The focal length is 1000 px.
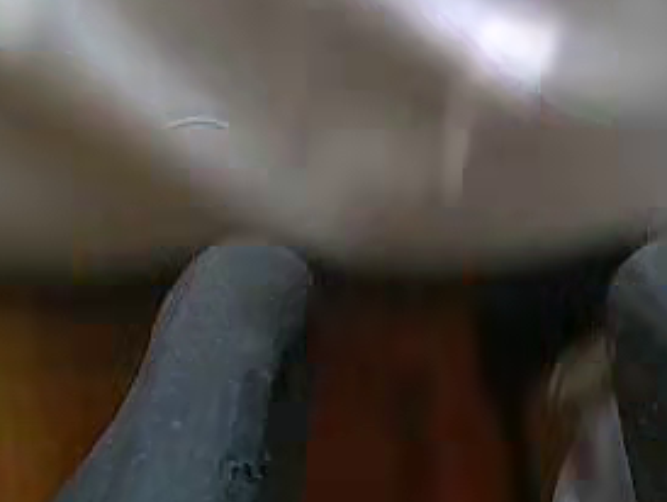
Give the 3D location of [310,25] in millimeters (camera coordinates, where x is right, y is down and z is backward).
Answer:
(-4, -42, -182)

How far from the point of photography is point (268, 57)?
18.6 centimetres

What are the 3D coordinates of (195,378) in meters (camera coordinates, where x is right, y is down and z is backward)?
(-0.010, 0.009, -0.071)

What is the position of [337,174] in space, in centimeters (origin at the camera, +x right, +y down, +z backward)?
(0.1, -1.5, -19.7)

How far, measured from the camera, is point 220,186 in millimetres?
200

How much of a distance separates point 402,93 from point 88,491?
0.437 ft

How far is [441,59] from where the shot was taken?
181mm

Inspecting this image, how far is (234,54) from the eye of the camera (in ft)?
0.61

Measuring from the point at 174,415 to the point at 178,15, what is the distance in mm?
129

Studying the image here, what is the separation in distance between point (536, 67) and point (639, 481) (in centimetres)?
10.2

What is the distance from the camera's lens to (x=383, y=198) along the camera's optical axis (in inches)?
7.82

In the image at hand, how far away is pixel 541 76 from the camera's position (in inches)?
7.12

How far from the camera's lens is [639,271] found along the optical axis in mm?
93

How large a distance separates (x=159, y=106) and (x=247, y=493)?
0.14 m

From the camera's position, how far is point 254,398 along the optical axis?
0.231 ft

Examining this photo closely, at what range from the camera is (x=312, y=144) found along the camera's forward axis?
19.5cm
